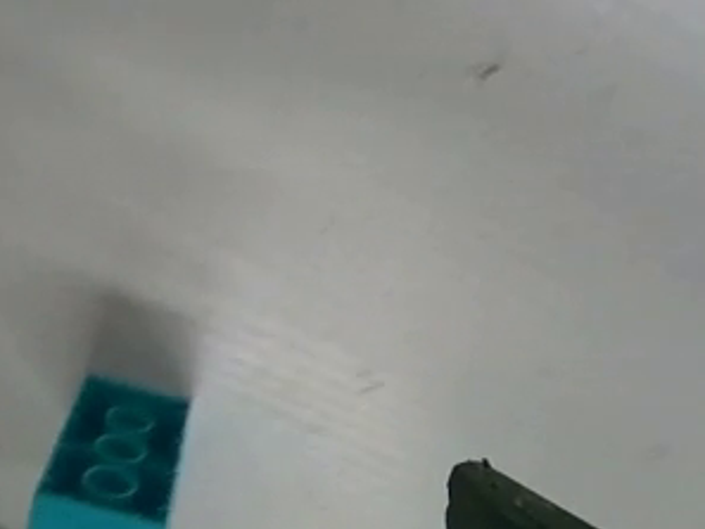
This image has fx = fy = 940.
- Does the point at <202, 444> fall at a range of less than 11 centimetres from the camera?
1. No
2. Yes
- 1.
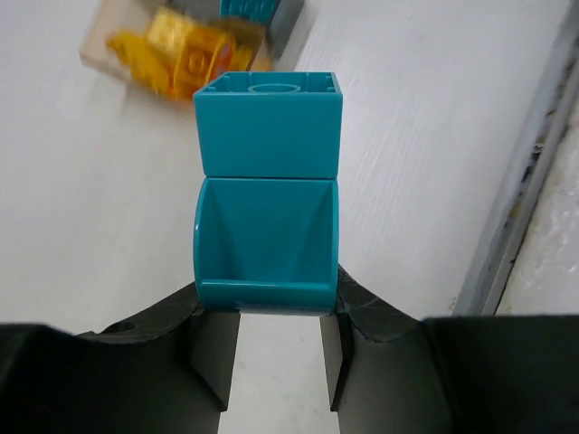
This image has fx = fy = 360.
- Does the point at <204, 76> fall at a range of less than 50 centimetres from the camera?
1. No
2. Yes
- 2.
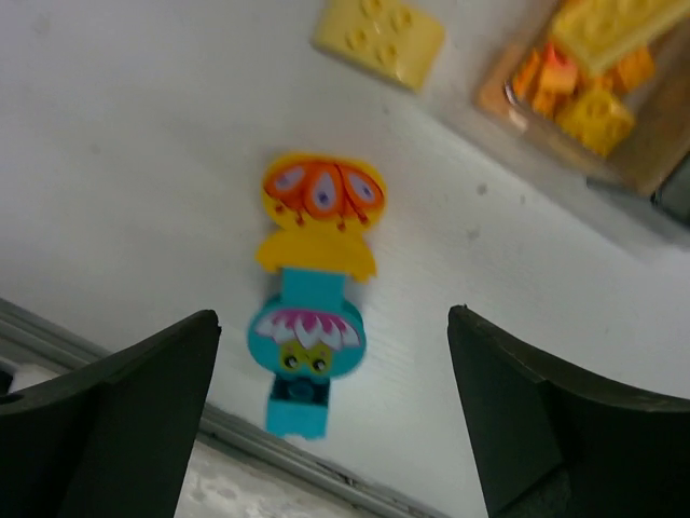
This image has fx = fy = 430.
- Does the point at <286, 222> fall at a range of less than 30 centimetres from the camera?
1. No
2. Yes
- 2.
